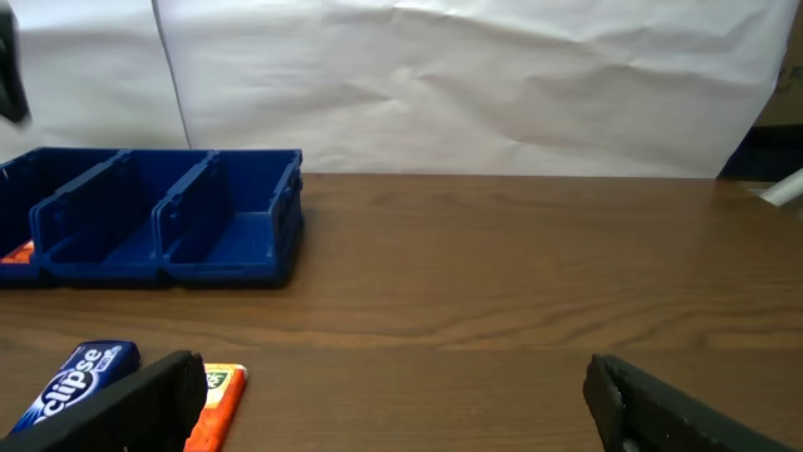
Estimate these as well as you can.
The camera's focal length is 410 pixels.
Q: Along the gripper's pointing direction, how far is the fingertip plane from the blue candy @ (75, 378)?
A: 107 mm
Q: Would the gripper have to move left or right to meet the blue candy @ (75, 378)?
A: left
